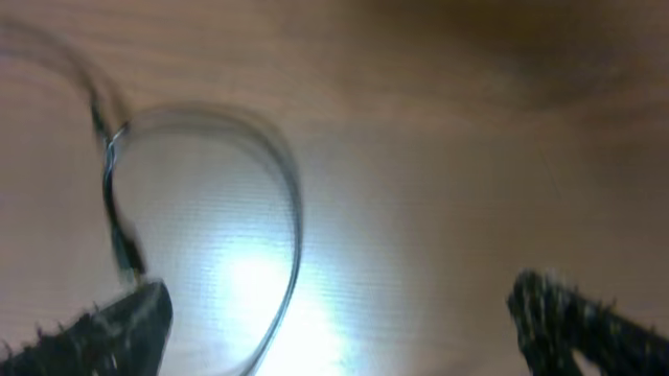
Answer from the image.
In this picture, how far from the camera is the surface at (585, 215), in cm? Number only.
24.4
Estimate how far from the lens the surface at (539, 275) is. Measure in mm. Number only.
253
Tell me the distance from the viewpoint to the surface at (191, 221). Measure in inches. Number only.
9.7
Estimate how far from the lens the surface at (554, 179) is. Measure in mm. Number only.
240
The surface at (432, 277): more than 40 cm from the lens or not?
No.
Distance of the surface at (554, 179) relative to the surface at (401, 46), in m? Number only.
0.143
